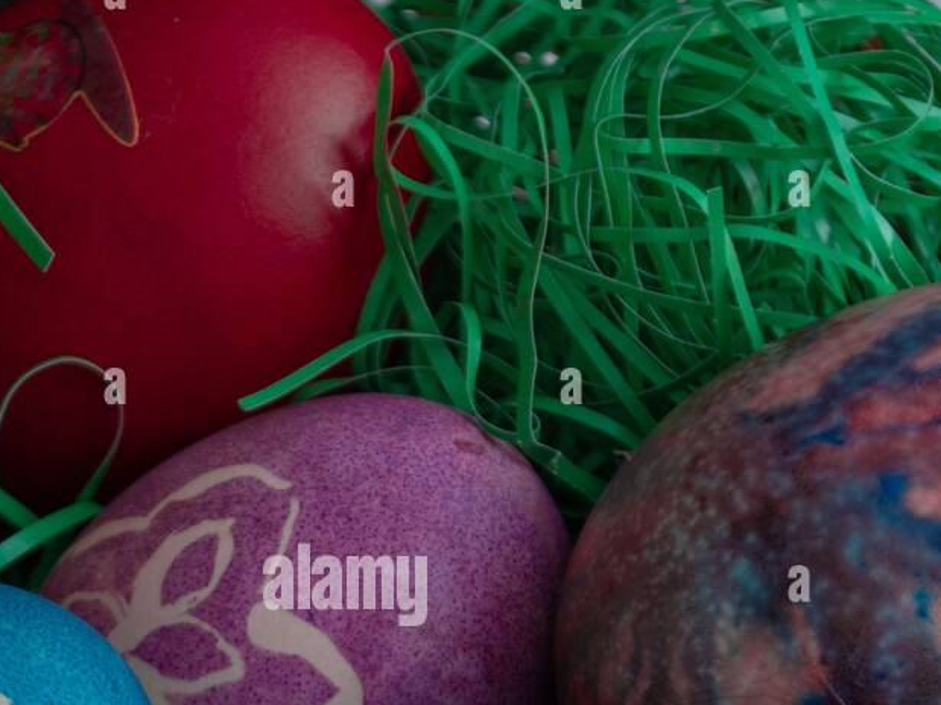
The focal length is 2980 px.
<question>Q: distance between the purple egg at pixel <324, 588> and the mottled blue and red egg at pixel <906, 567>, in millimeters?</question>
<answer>53</answer>
